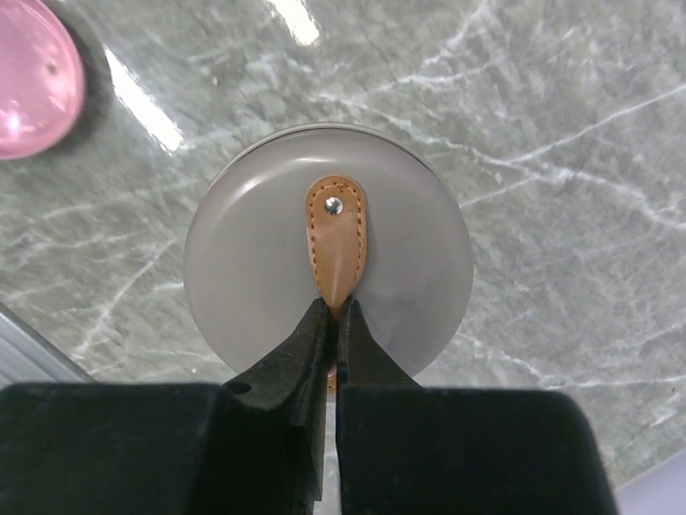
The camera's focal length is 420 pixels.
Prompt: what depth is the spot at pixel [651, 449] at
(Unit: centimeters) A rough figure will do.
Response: 47 centimeters or so.

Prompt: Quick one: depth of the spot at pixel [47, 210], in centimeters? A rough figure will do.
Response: That's 32 centimeters.

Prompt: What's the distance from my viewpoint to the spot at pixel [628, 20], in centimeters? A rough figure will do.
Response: Maybe 31 centimeters.

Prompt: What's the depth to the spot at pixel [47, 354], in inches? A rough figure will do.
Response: Roughly 14 inches.

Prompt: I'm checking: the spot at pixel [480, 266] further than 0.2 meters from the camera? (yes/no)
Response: yes

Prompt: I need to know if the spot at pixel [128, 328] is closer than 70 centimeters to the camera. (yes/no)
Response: yes

